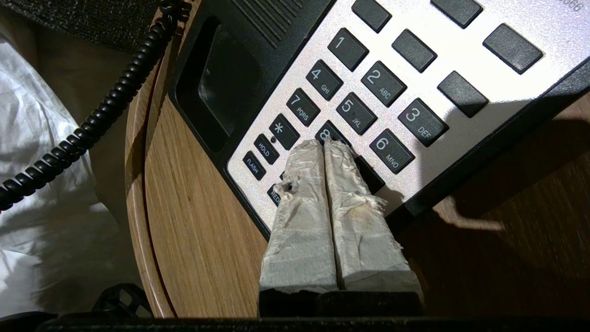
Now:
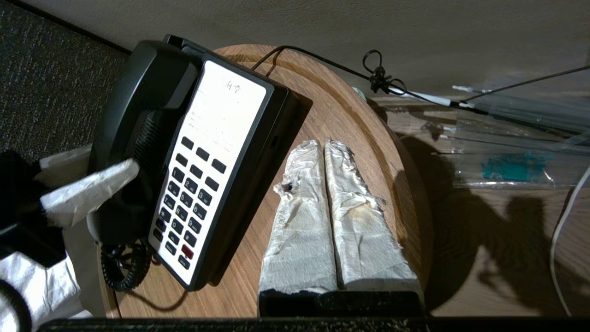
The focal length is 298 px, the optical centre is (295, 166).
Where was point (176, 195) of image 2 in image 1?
[328, 98]
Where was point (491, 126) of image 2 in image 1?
out of view
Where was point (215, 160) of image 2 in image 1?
[504, 30]
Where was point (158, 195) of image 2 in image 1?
[275, 85]
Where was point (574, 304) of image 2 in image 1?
out of view
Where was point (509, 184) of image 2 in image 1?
out of view
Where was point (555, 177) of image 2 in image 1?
out of view
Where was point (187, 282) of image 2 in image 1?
hidden
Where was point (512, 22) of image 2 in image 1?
out of view
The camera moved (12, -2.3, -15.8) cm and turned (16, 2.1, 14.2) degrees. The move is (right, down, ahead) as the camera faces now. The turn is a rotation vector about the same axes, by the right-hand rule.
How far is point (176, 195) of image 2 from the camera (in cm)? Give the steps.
Match in image 1: (328, 98)
Lens distortion: small
Corrected for the turn = (328, 98) rotated by (-16, -2.1, -14.2) degrees = (309, 177)
Disparity in x = 309 − 176 = 133 px
Pixels from centre = 309 − 295 = 14 px
Depth = (focal length × move right − pixels from centre × move ahead) ÷ disparity = (298 × 12 − 14 × (-15.8)) ÷ 133 = (3576 − (-221.2)) ÷ 133 = 3797.2 ÷ 133 = 28.6 cm
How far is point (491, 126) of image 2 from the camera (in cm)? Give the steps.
Match in image 1: out of view, so can't triangulate
Depth ≈ 56.1 cm
